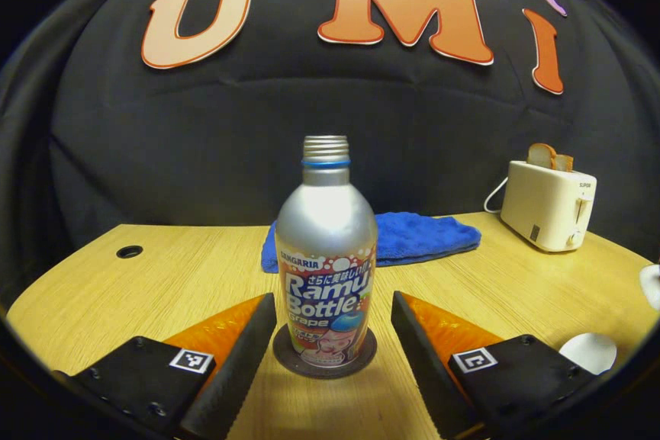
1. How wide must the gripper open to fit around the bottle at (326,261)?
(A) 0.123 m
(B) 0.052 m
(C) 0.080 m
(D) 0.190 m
B
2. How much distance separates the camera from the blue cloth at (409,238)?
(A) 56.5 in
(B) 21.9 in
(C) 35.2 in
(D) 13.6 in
D
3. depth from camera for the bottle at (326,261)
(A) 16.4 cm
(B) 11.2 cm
B
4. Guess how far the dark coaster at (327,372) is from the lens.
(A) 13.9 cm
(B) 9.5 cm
A
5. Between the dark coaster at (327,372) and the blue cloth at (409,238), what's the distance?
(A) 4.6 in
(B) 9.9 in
B
